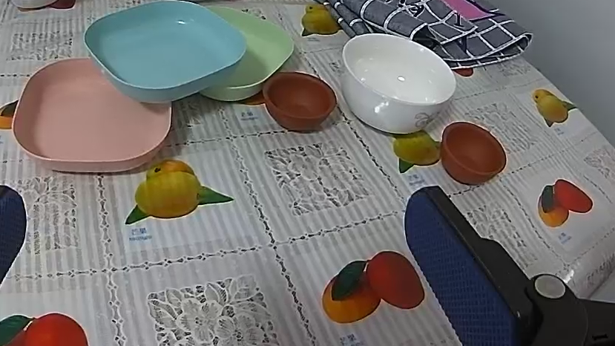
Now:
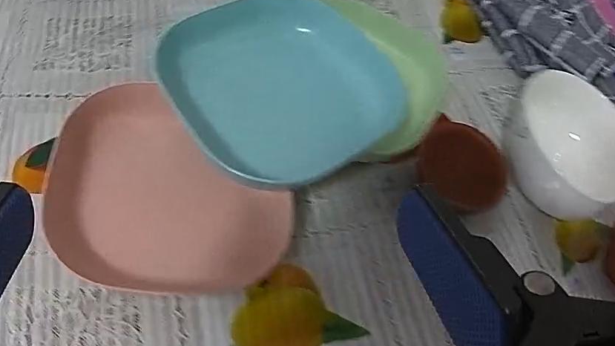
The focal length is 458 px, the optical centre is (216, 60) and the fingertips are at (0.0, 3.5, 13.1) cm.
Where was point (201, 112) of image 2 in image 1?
[114, 69]
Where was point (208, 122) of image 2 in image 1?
[118, 74]
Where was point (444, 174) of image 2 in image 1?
[287, 104]
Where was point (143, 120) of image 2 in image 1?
[79, 79]
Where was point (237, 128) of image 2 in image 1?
[133, 73]
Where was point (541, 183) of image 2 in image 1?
[371, 109]
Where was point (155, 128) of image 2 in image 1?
[86, 83]
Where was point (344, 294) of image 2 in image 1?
[214, 176]
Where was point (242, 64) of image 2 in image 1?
[141, 43]
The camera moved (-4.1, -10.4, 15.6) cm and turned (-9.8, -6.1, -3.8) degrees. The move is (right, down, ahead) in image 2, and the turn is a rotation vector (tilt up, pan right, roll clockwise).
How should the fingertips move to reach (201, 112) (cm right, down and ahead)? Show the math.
Match in image 1: (114, 69)
Lens distortion: small
Without the rotation = (114, 69) rotated by (9.8, 6.1, 3.8) degrees = (166, -15)
Disparity in y = -15 - 112 = -127 px
Pixels from centre = -15 - 60 = -75 px
Depth = (focal length * move down - pixels from centre * move ahead) / disparity = (458 * (-10.4) - (-75) * 15.6) / (-127) = (-4763.2 - (-1170)) / (-127) = -3593.2 / (-127) = 28.3 cm
Right of the camera = (x - centre x) * depth / focal length = (201 - 216) * 28.3 / 458 = -0.9 cm
Down from the camera = (y - centre y) * depth / focal length = (112 - 60) * 28.3 / 458 = 3.2 cm
Offset = (right, down, depth) - fingertips = (-0.9, 3.2, 28.3) - (0.0, 3.5, 13.1) = (-0.9, -0.3, 15.2) cm
If I closed now, would that point be between the fingertips? no
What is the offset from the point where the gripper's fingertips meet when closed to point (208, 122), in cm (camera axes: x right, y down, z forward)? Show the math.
Match in image 1: (118, 74)
Lens distortion: small
Without the rotation = (118, 74) rotated by (9.8, 6.1, 3.8) degrees = (169, -9)
Disparity in y = -9 - 122 = -131 px
Pixels from centre = -9 - 60 = -69 px
Depth = (focal length * move down - pixels from centre * move ahead) / disparity = (458 * (-10.4) - (-69) * 15.6) / (-131) = (-4763.2 - (-1076.4)) / (-131) = -3686.8 / (-131) = 28.1 cm
Right of the camera = (x - centre x) * depth / focal length = (208 - 216) * 28.1 / 458 = -0.5 cm
Down from the camera = (y - centre y) * depth / focal length = (122 - 60) * 28.1 / 458 = 3.8 cm
Offset = (right, down, depth) - fingertips = (-0.5, 3.8, 28.1) - (0.0, 3.5, 13.1) = (-0.5, 0.3, 15.0) cm
If I closed now, would that point be between the fingertips? no
